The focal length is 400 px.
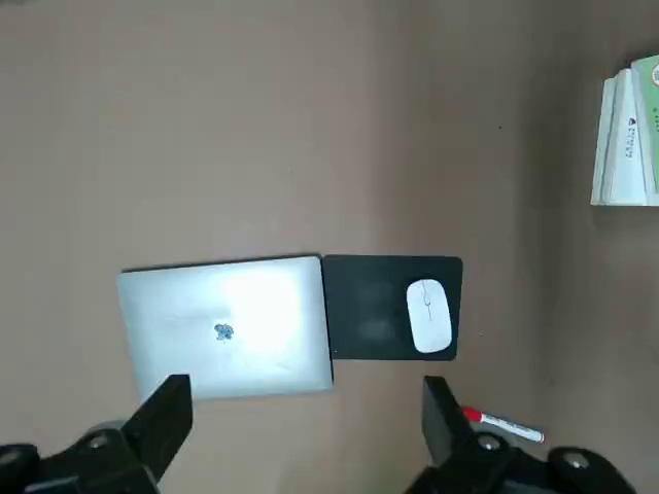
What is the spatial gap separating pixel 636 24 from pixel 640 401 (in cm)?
55.7

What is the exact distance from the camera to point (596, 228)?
0.581m

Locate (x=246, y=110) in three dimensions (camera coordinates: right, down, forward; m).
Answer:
(-0.118, -0.198, 0.556)

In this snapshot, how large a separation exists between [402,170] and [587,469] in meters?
0.512

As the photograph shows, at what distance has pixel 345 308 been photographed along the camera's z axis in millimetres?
602

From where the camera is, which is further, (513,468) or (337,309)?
(337,309)

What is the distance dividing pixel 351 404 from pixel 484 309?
0.255m

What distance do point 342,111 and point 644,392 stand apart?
638 millimetres

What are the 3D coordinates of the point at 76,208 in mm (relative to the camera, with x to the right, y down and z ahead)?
(-373, -65, 581)

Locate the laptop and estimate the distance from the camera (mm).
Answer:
(226, 327), 599 mm

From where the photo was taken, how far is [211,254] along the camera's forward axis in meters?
0.591

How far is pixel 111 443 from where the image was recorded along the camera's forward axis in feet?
0.315

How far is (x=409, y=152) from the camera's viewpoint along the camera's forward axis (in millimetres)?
565

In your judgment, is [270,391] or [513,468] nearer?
[513,468]

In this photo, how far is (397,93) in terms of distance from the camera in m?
0.551

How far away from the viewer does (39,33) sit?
54.2cm

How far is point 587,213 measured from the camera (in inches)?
22.72
